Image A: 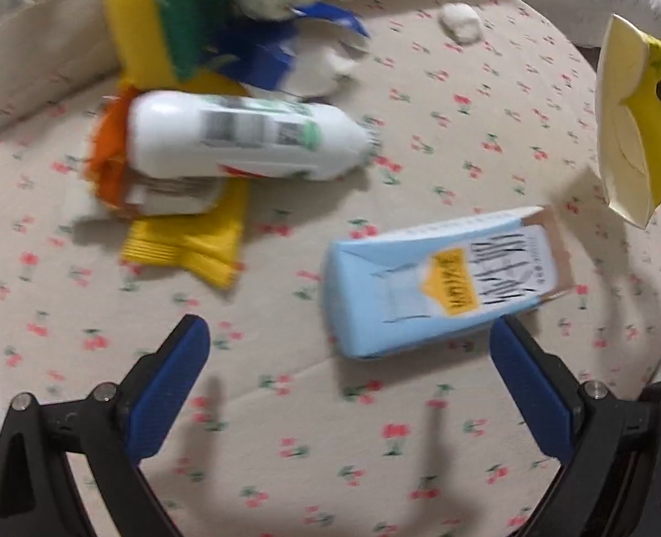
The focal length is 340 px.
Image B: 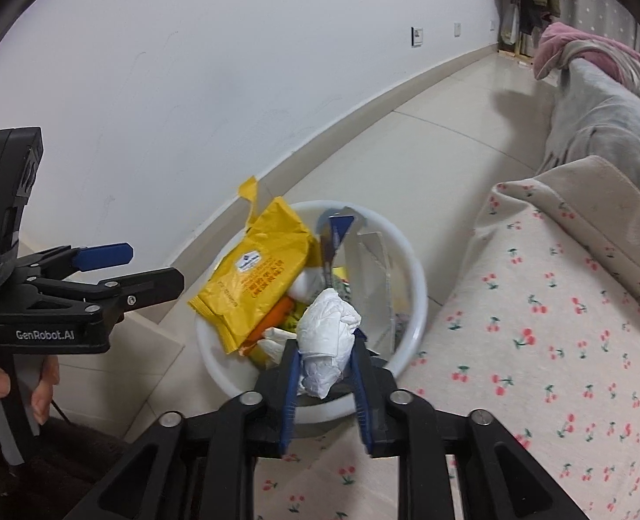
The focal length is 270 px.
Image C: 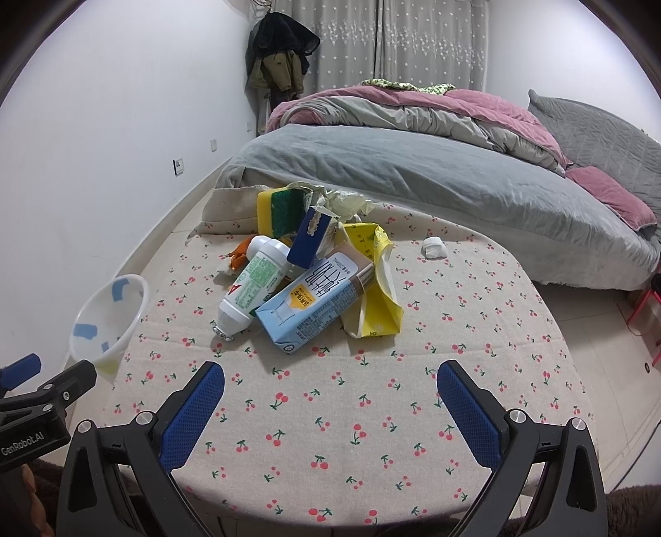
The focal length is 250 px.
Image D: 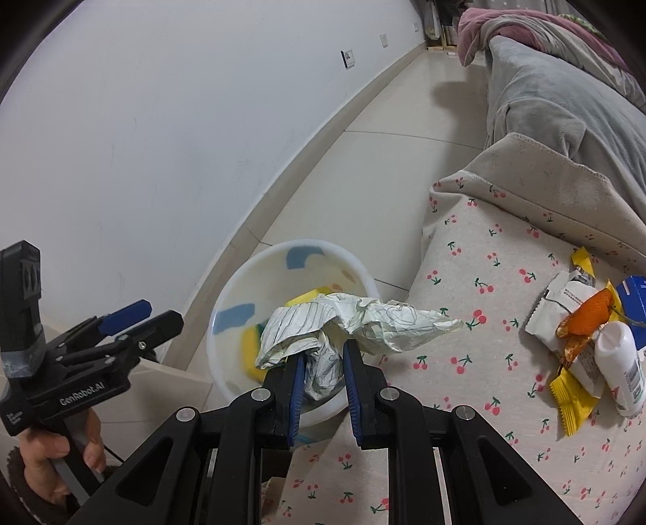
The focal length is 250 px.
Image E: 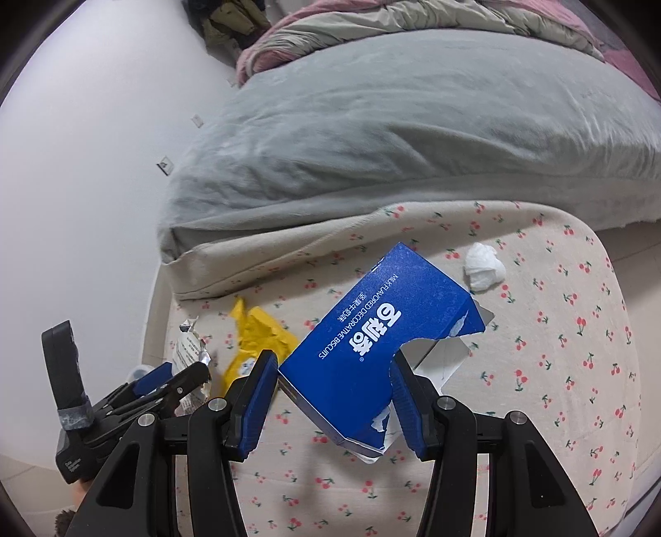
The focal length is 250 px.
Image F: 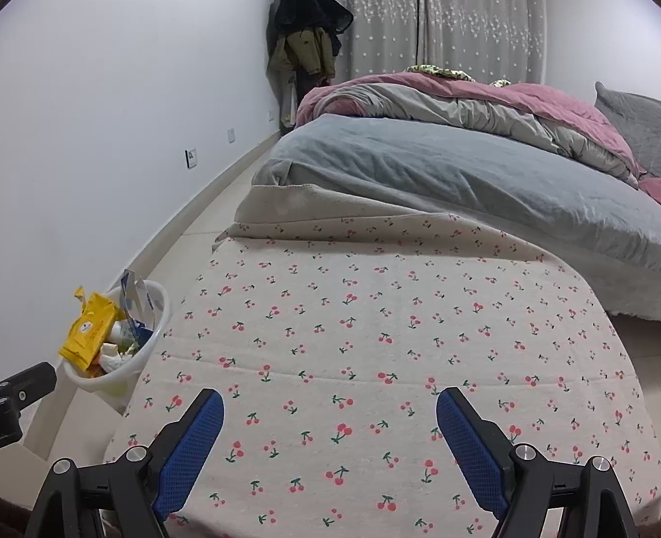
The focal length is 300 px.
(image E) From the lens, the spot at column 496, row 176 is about 195 millimetres away.
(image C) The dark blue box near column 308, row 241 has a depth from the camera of 232 millimetres.
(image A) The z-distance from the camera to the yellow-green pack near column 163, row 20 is 95 millimetres.
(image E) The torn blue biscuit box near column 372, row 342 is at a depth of 113 millimetres.
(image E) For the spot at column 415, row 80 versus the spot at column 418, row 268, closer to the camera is the spot at column 418, row 268.
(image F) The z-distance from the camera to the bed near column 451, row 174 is 403 millimetres.
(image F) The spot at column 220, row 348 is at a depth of 277 millimetres.
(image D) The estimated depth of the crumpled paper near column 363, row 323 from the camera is 113 millimetres.
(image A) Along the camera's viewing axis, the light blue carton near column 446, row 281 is 133 millimetres out.
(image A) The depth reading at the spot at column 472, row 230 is 137 millimetres.
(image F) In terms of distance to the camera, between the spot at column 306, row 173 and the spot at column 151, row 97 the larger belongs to the spot at column 151, row 97.
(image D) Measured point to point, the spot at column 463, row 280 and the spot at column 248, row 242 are 619 millimetres apart.
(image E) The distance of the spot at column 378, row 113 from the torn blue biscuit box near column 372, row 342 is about 214 millimetres.
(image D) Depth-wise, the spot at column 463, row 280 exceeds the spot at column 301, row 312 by 58 millimetres.
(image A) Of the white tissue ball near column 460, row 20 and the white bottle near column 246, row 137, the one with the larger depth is the white tissue ball.
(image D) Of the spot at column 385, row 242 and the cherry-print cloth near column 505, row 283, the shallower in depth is the cherry-print cloth near column 505, row 283.
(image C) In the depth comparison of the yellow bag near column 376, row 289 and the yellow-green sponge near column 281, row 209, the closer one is the yellow bag.
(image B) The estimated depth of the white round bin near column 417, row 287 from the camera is 178 millimetres.
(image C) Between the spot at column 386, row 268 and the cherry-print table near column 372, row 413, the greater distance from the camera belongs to the spot at column 386, row 268.
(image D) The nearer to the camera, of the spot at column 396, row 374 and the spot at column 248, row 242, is the spot at column 396, row 374.
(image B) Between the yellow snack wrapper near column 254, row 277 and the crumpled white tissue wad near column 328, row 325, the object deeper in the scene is the yellow snack wrapper.
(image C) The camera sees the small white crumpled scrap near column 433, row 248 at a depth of 362 millimetres.
